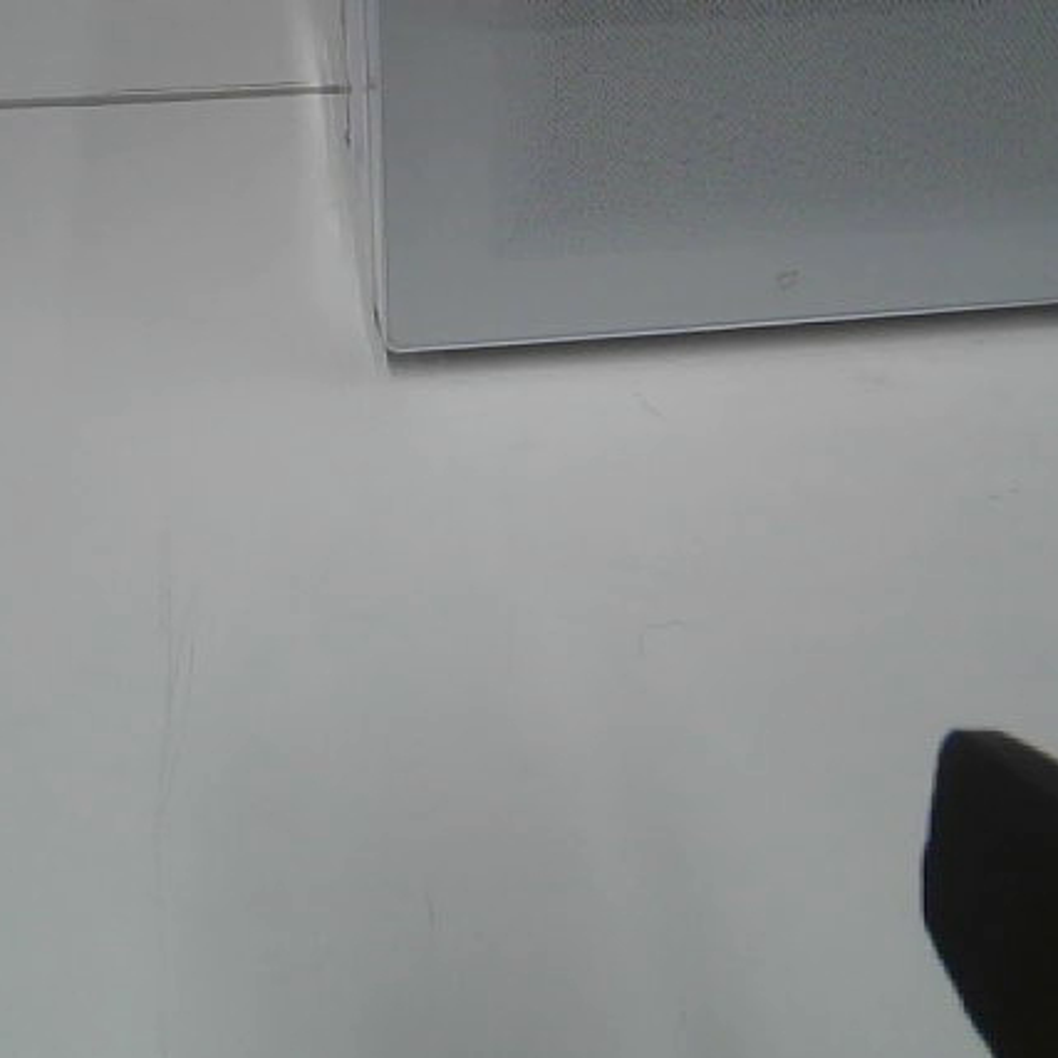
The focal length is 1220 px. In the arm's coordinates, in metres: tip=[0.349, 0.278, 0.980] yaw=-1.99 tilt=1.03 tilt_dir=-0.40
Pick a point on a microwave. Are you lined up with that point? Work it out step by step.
Microwave: at (583, 167)
Going straight down, the gripper lands: below the image
Error right in the image ~ 0.051 m
Error up in the image ~ 0.342 m
Image right, in the arm's axes = (cos(yaw), sin(yaw)) = (cos(-1.99), sin(-1.99)) = (-0.407, -0.913)
Image up, in the arm's axes = (-sin(yaw), cos(yaw)) = (0.913, -0.407)
Move = error right * image right + error up * image up = 0.051 * (-0.407, -0.913) + 0.342 * (0.913, -0.407) = (0.291, -0.186) m
Goal = tip + move = (0.349, 0.278) + (0.291, -0.186) = (0.640, 0.092) m
Length of the move = sqrt(0.291**2 + (-0.186)**2) = 0.345 m
Lined up (within 0.02 m)? 0.345 >= 0.02, so no
